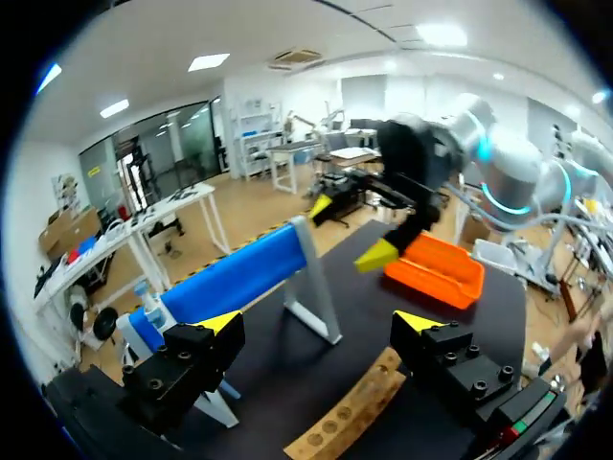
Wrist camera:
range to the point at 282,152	2.875m
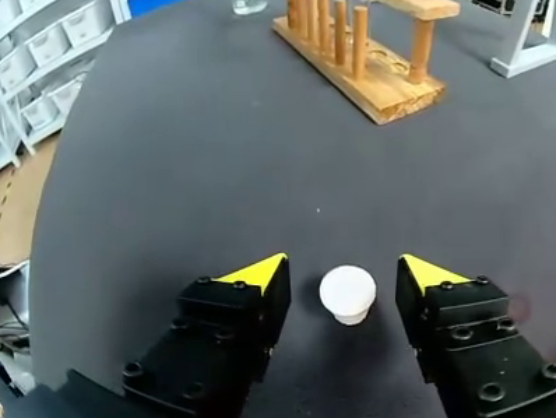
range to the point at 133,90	0.302m
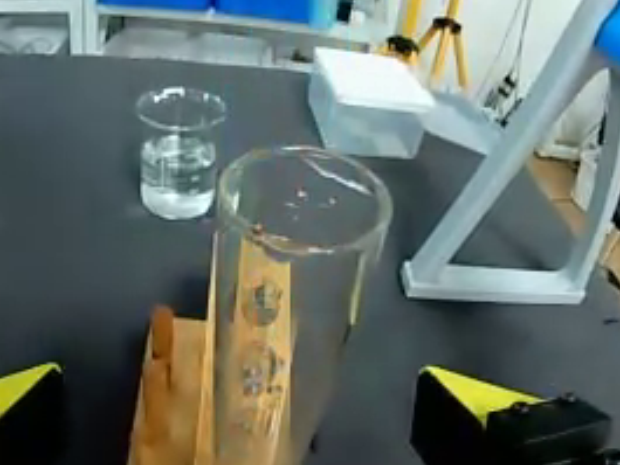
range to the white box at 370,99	0.454m
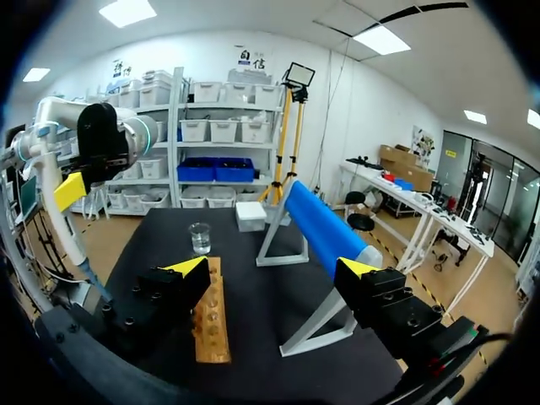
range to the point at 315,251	0.270m
